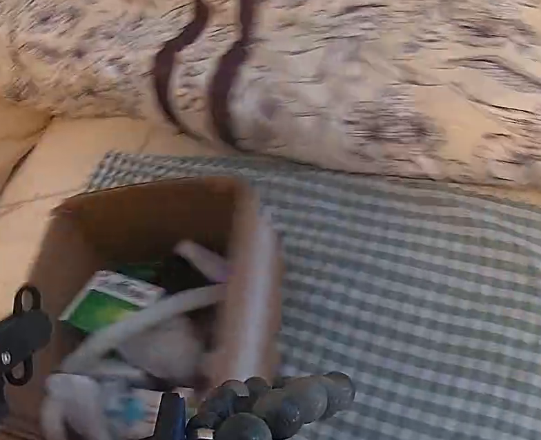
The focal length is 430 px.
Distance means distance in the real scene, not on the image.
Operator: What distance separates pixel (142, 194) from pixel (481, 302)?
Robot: Approximately 34.7 cm
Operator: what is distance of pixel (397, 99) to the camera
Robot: Approximately 45.0 cm
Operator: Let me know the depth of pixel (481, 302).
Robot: Approximately 38.0 cm
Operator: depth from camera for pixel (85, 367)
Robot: Approximately 34.3 cm
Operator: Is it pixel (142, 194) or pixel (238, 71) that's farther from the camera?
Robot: Pixel (238, 71)
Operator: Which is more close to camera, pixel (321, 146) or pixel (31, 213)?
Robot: Pixel (321, 146)
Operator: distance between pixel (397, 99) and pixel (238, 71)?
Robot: Approximately 20.0 cm
